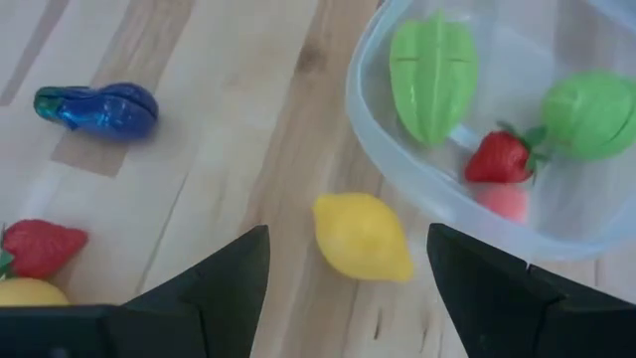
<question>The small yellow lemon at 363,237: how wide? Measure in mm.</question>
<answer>~47 mm</answer>
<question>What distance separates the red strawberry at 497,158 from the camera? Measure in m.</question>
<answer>~0.178 m</answer>
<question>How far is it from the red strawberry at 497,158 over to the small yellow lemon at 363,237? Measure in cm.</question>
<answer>~8.8 cm</answer>
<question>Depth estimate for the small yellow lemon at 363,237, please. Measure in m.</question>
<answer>~0.162 m</answer>
